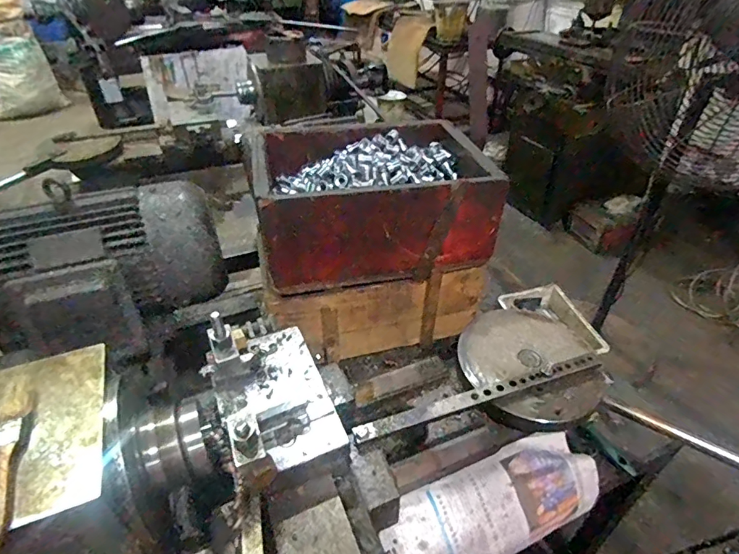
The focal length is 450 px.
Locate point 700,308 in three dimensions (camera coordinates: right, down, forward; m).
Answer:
(1.436, 0.137, 1.925)

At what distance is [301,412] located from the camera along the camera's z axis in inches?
18.23

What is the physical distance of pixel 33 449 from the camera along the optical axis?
1.107 feet

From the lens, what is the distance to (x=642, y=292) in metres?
1.936

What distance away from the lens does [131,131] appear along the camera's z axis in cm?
127.3

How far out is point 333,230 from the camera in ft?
2.029

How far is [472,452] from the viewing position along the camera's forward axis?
1.707ft

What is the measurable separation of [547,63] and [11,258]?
229.1cm

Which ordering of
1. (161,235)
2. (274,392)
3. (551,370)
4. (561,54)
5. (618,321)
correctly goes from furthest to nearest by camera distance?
(561,54), (618,321), (161,235), (551,370), (274,392)

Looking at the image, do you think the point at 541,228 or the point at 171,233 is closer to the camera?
the point at 171,233

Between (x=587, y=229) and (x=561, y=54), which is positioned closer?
(x=561, y=54)

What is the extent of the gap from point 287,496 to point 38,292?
0.386 meters

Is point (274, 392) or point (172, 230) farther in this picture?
point (172, 230)

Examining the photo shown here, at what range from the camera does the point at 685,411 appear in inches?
63.12

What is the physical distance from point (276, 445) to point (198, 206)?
390 millimetres

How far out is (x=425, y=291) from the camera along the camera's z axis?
0.725 m

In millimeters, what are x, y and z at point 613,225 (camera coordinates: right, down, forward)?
(1293, -275, 2359)

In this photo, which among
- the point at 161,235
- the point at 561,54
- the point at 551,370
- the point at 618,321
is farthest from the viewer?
the point at 561,54

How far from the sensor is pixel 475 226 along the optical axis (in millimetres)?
666

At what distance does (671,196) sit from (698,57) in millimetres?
1313

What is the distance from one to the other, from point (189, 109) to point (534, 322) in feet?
3.395

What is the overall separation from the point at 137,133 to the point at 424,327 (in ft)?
3.340

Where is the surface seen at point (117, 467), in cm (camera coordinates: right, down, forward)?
(-18.7, 14.2, 33.9)
